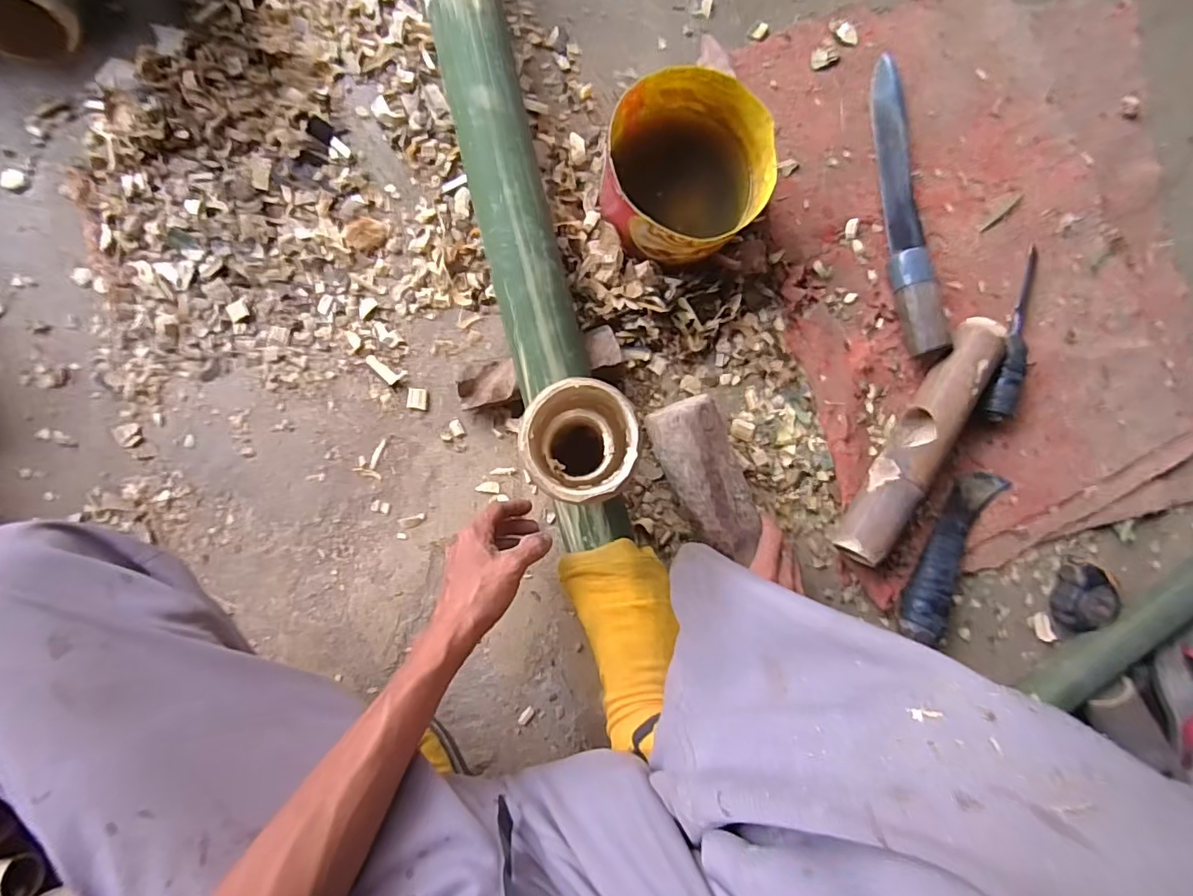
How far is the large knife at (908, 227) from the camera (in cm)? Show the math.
Opposite edges: (874, 67), (930, 360)
Physical span across the line of sight ~ 31.7 cm
Span in pixels = sqrt((930 - 874)**2 + (360 - 67)**2) = 298 px
Focal length ~ 550 px
Depth = focal length * physical span / span in pixels = 550 * 31.7 / 298 = 58.5 cm
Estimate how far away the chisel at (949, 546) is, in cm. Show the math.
Opposite edges: (985, 471), (912, 639)
Physical span across the line of sight ~ 19.5 cm
Span in pixels = sqrt((985 - 912)**2 + (639 - 471)**2) = 183 px
Depth = focal length * physical span / span in pixels = 550 * 19.5 / 183 = 58.6 cm
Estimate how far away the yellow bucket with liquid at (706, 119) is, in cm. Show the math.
Opposite edges: (685, 65), (685, 264)
Physical span across the line of sight ~ 19.0 cm
Span in pixels = 264 - 65 = 199 px
Depth = focal length * physical span / span in pixels = 550 * 19.0 / 199 = 52.5 cm
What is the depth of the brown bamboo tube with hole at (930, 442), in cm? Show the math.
Opposite edges: (989, 318), (855, 561)
Physical span across the line of sight ~ 29.1 cm
Span in pixels = sqrt((989 - 855)**2 + (561 - 318)**2) = 277 px
Depth = focal length * physical span / span in pixels = 550 * 29.1 / 277 = 57.8 cm
